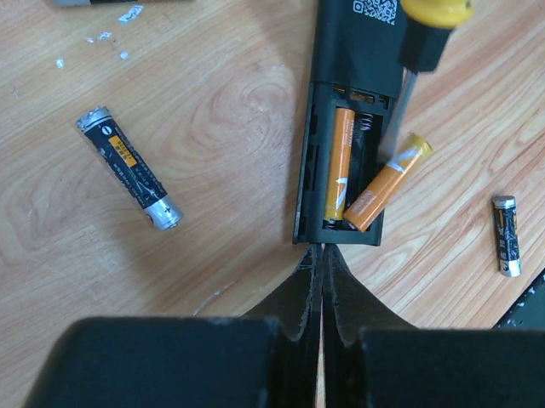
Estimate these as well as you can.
depth of the screwdriver ... 10.0 cm.
side shift to align with the screwdriver ... 2.7 cm to the right.
